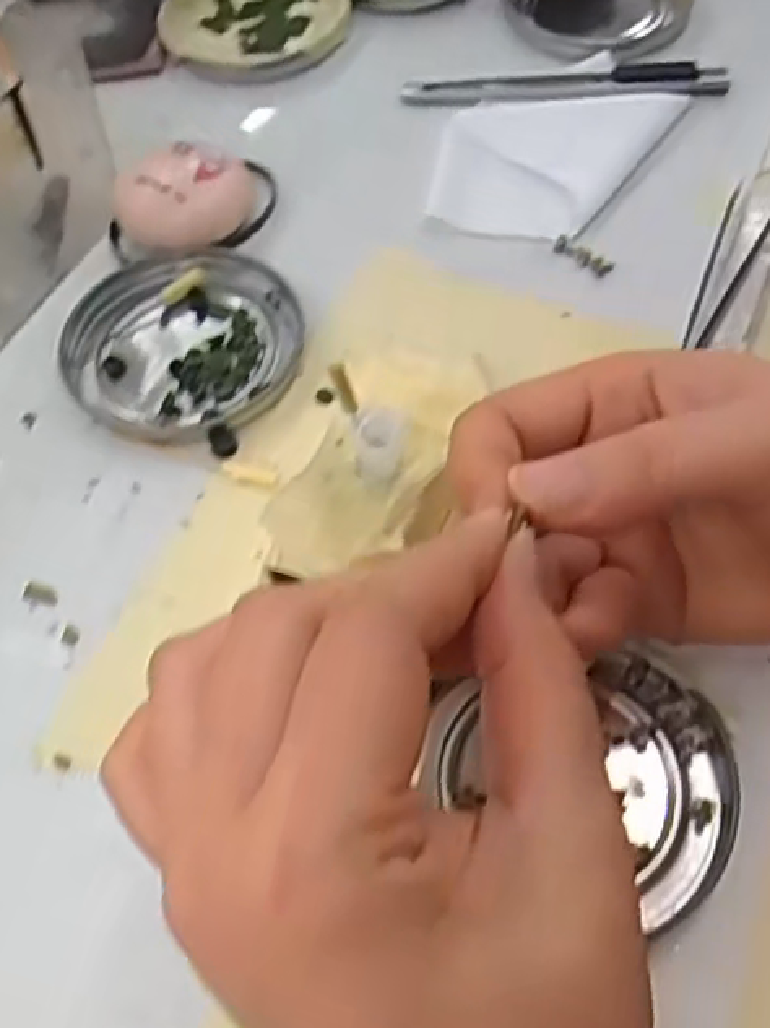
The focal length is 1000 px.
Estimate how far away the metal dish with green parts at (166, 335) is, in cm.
33.5
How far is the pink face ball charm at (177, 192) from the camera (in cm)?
35.9
